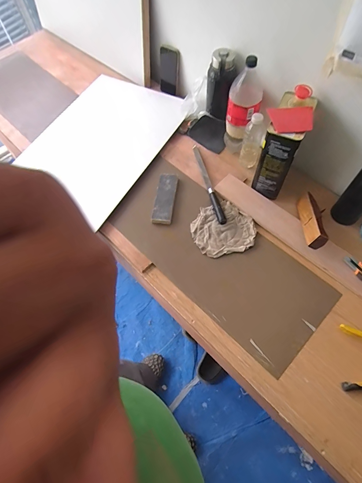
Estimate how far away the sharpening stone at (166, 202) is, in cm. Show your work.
Opposite edges: (169, 174), (160, 224)
True size across the view ~ 15.7 cm
Size in pixels = sqrt((169 - 160)**2 + (224 - 174)**2) = 51 px
Focal length ~ 290 px
Distance from the camera = focal length * true size / size in pixels = 290 * 15.7 / 51 = 89.3 cm
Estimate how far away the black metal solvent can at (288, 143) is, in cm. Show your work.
Opposite edges: (297, 84), (273, 200)
True size across the view ~ 33.0 cm
Size in pixels = sqrt((297 - 273)**2 + (200 - 84)**2) = 118 px
Distance from the camera = focal length * true size / size in pixels = 290 * 33.0 / 118 = 81.1 cm
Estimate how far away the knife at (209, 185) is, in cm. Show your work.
Opposite edges: (193, 146), (224, 224)
True size across the view ~ 26.4 cm
Size in pixels = sqrt((224 - 193)**2 + (224 - 146)**2) = 84 px
Distance from the camera = focal length * true size / size in pixels = 290 * 26.4 / 84 = 91.1 cm
